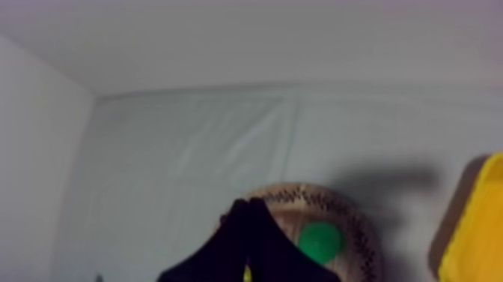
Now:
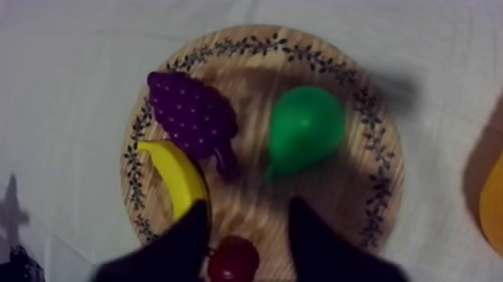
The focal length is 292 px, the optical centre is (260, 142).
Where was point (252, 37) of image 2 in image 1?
[284, 190]
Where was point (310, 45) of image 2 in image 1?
[319, 194]
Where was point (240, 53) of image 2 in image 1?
[278, 201]
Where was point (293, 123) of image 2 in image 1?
[309, 244]
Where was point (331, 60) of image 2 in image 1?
[333, 201]
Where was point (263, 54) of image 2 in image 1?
[292, 201]
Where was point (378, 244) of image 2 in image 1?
out of view
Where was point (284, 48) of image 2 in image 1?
[304, 197]
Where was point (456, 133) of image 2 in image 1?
[419, 231]
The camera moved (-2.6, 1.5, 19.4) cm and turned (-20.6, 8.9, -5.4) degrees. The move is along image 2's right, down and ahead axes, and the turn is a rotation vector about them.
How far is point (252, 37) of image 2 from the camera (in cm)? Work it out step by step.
Match in image 1: (284, 190)
Lens distortion: too large to triangulate
Estimated depth ≈ 28.8 cm
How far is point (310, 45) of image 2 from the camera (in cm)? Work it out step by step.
Match in image 1: (319, 194)
Lens distortion: too large to triangulate
Estimated depth ≈ 27.2 cm
